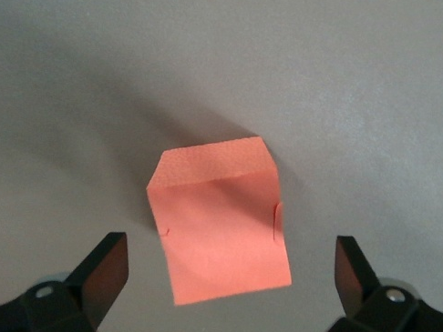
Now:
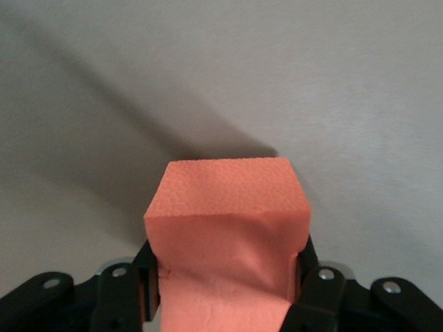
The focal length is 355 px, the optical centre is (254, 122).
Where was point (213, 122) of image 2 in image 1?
[216, 110]
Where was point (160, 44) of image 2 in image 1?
[168, 43]
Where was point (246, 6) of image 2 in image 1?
[240, 8]
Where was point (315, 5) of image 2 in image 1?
[300, 5]
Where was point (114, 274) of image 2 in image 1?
on the gripper
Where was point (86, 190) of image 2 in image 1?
[108, 173]
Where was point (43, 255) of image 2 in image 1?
[73, 231]
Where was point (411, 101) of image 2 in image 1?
[390, 85]
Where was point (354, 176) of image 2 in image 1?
[342, 153]
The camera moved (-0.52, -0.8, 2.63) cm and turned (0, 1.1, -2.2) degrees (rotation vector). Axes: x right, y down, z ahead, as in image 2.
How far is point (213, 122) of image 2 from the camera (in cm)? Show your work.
In image 1: (216, 110)
Lens distortion: small
Without the rotation = (216, 110) rotated by (0, -1.1, 2.2) degrees = (210, 108)
Shift in y = 108 - 122 = -14 px
Pixels from centre = 108 - 122 = -14 px
Depth = (focal length · move down - pixels from centre · move ahead) / shift = (355 · (-0.8) - (-14) · 2.63) / (-14) = (-284 - (-36.82)) / (-14) = -247.18 / (-14) = 17.7 cm
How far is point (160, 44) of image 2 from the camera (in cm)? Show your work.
In image 1: (168, 43)
Lens distortion: small
Without the rotation = (168, 43) rotated by (0, -1.1, 2.2) degrees = (164, 39)
Shift in y = 39 - 44 = -5 px, too small to triangulate
Depth by eye ≈ 16.8 cm
